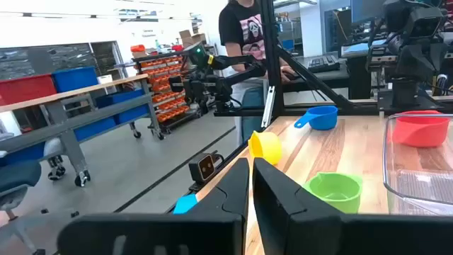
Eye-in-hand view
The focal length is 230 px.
Moving the center of a region of interest from the yellow cup at x=265, y=144 over to the green cup at x=335, y=187, is the horizontal move to the left or right?
Answer:
right
A vertical line sweeps across the photo from left to right. Which does it reach last, the yellow cup at x=265, y=144 or the green cup at x=335, y=187?
Answer:
the green cup
